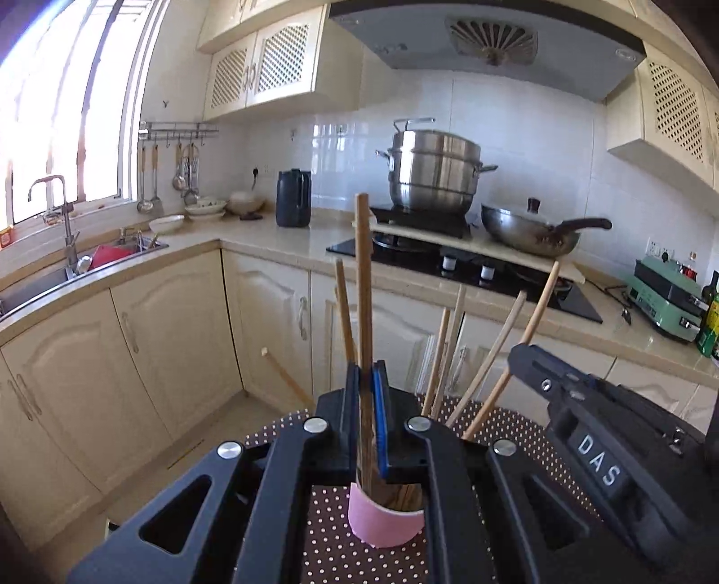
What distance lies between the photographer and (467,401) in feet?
0.64

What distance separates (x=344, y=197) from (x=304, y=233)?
16.53 inches

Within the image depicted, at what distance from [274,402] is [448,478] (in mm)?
1194

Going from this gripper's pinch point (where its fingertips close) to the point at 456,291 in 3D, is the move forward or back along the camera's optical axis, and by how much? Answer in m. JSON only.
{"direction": "forward", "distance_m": 0.450}

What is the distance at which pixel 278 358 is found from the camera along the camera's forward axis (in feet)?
3.16

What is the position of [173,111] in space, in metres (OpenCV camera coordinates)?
(-0.923, -0.931, 0.874)

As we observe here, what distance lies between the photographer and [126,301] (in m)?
0.59

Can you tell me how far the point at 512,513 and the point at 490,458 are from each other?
0.02 m

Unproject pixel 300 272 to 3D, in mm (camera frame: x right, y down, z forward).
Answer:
(-170, -80, 752)

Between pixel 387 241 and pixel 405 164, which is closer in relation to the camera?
pixel 405 164

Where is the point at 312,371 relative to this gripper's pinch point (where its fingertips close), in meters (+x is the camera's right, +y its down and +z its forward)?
(-0.166, 0.201, 0.765)

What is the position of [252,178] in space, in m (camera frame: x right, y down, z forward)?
(-0.643, -0.727, 1.428)

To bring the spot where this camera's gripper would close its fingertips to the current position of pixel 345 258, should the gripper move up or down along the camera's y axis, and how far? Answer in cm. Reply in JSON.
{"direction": "up", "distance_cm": 14.6}

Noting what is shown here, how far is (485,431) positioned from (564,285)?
0.59 metres

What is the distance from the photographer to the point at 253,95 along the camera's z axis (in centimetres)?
88.5

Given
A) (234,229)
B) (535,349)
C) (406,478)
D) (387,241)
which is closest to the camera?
(406,478)

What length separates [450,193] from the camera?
2.306 feet

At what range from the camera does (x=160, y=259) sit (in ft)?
2.20

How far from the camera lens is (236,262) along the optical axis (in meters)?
0.87

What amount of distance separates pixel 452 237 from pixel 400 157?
0.28 meters

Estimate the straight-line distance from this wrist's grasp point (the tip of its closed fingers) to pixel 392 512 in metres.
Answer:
0.12

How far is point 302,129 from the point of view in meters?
1.20

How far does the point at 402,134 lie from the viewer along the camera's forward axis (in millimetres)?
692

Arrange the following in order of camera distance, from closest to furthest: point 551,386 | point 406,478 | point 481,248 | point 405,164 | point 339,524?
1. point 406,478
2. point 551,386
3. point 339,524
4. point 481,248
5. point 405,164

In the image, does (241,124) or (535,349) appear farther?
(241,124)

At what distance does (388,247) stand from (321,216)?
23.00 inches

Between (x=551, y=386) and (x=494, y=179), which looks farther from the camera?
(x=494, y=179)
